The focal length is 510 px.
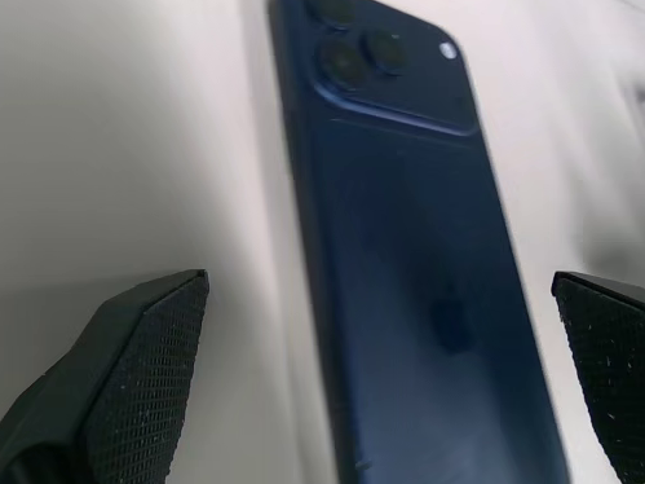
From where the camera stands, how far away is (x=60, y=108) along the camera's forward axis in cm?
10.6

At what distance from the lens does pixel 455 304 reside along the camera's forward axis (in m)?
0.14

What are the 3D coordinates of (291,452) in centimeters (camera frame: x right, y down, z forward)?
(-0.7, 4.7, 11.3)

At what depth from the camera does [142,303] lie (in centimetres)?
7.4

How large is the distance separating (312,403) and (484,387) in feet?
0.17

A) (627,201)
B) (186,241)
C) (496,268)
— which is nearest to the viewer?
(186,241)

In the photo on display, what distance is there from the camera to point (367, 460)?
11.2 cm

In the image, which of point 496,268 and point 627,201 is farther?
point 627,201

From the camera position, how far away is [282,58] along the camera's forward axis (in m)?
0.14

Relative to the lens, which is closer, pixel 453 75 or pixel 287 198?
pixel 287 198

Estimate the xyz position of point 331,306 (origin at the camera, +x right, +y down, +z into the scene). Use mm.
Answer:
(2, 15, 119)

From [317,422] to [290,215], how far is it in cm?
5.1

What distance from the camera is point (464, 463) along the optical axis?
0.13 m

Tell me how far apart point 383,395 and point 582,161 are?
0.18 meters

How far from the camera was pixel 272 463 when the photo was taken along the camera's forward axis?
110mm

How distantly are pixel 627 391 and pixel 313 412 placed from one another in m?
0.07

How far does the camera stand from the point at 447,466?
12.6 centimetres

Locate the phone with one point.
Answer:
[419,308]
